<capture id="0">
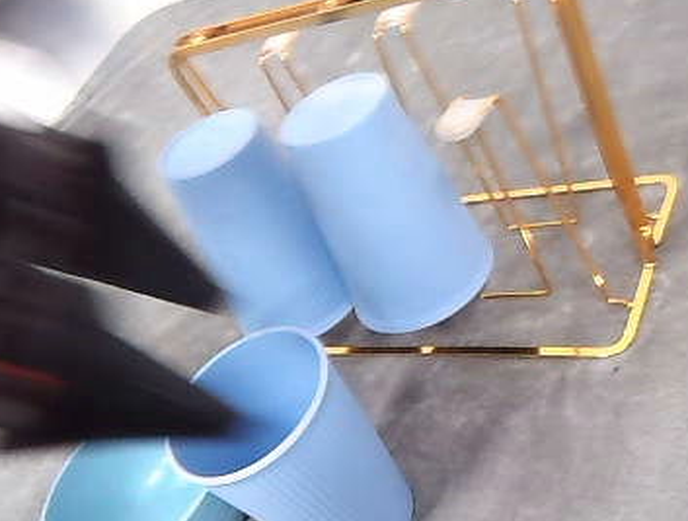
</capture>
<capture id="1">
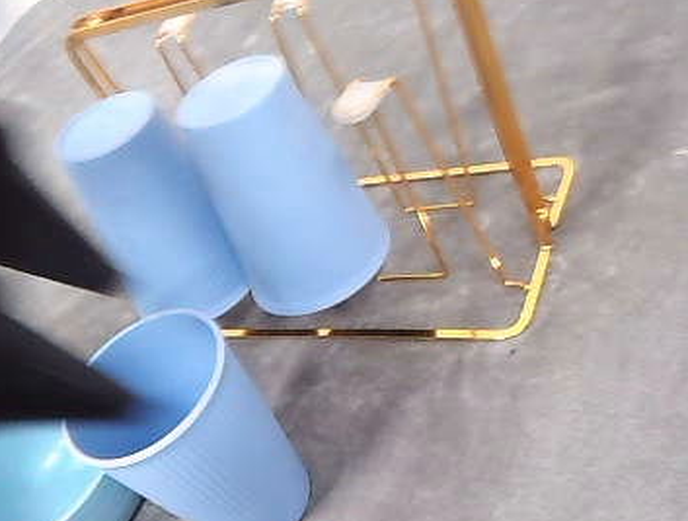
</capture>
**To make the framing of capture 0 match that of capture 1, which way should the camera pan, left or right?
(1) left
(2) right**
2

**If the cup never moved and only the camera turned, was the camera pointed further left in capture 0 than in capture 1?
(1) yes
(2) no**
1

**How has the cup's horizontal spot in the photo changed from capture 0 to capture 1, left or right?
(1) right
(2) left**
2

